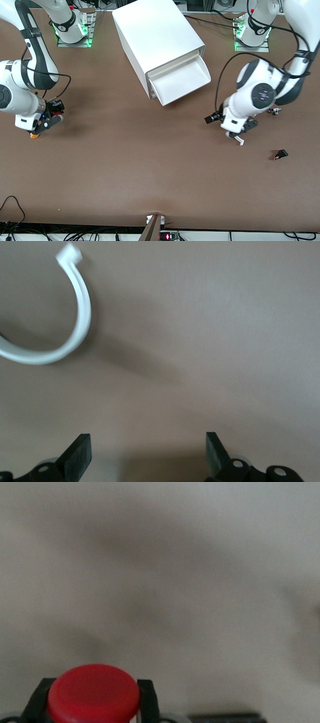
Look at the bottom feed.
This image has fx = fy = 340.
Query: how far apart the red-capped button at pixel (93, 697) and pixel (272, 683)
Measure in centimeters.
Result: ~19.2 centimeters
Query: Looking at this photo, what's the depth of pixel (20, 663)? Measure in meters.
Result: I'd estimate 0.273 meters.
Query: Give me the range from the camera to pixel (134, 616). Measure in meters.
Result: Roughly 0.258 meters.
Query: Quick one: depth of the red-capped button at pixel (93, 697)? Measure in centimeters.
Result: Its depth is about 12.7 centimeters.
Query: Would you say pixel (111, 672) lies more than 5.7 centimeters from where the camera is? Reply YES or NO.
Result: YES.
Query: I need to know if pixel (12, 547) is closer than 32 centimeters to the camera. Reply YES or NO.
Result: YES.
